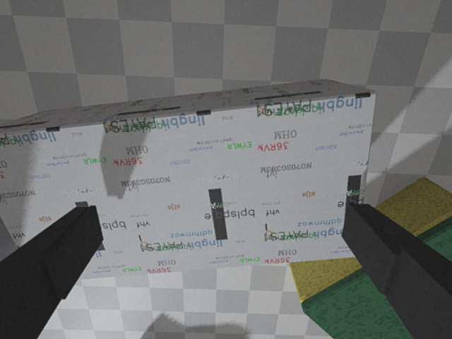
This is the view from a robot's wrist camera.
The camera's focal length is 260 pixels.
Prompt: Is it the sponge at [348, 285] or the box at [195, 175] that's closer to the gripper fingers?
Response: The box.

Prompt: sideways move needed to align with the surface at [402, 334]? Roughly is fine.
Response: Right 11 centimeters.

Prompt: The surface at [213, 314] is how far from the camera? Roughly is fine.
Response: 21 centimeters.

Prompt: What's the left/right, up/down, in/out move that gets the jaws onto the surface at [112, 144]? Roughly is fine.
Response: Left 4 centimeters, then up 3 centimeters, then forward 1 centimeter.

